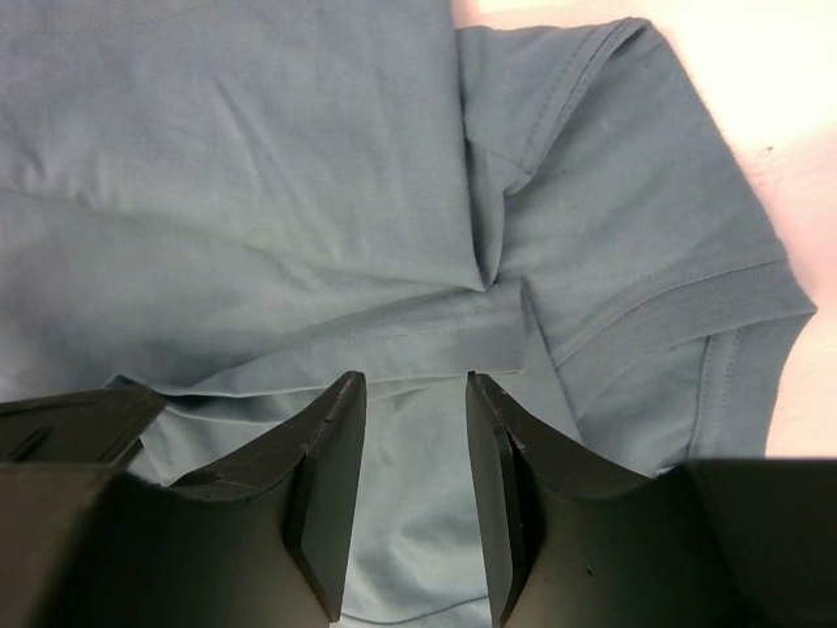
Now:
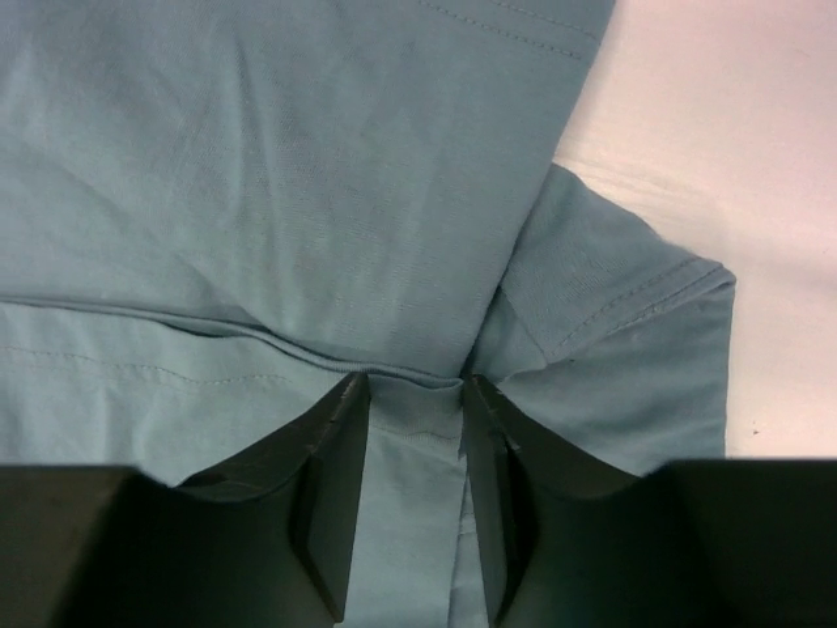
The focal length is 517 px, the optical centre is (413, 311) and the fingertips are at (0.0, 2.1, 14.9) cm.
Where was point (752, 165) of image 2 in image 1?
out of view
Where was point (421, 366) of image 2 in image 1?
[442, 233]
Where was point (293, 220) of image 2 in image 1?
[299, 172]
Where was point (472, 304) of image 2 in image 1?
[451, 161]
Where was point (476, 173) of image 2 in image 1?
[405, 67]
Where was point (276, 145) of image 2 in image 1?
[265, 128]
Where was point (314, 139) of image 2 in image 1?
[288, 111]
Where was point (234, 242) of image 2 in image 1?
[270, 209]
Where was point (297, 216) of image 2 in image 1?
[301, 168]
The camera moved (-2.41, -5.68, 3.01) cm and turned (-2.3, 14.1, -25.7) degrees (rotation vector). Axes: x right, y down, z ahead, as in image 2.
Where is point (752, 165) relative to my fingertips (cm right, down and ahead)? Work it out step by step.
Match in image 1: out of view, so can't triangulate
Estimated depth: about 15.1 cm
Right of the camera = (x - centre x) * depth / focal length = (752 - 413) * 15.1 / 517 = 9.9 cm
Down from the camera = (y - centre y) * depth / focal length = (165 - 311) * 15.1 / 517 = -4.3 cm
Offset = (right, down, depth) - fingertips = (9.9, -4.3, 15.1) - (0.0, 2.1, 14.9) = (9.9, -6.4, 0.2) cm
Between the fingers? no
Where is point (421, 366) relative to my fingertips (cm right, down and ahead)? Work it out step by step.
Match in image 1: (442, 233)
Lens distortion: small
With the camera's turn undone = (442, 233) rotated by (2.3, -14.1, 25.7) degrees = (354, 204)
Shift in y = 204 - 366 = -162 px
Pixels from centre = 204 - 311 = -107 px
Depth = (focal length * move down - pixels from centre * move ahead) / shift = (517 * (-5.68) - (-107) * 3.01) / (-162) = (-2936.56 - (-322.07)) / (-162) = -2614.49 / (-162) = 16.1 cm
Right of the camera = (x - centre x) * depth / focal length = (421 - 413) * 16.1 / 517 = 0.2 cm
Down from the camera = (y - centre y) * depth / focal length = (366 - 311) * 16.1 / 517 = 1.7 cm
Offset = (right, down, depth) - fingertips = (0.2, 1.7, 16.1) - (0.0, 2.1, 14.9) = (0.2, -0.4, 1.2) cm
Between the fingers? maybe
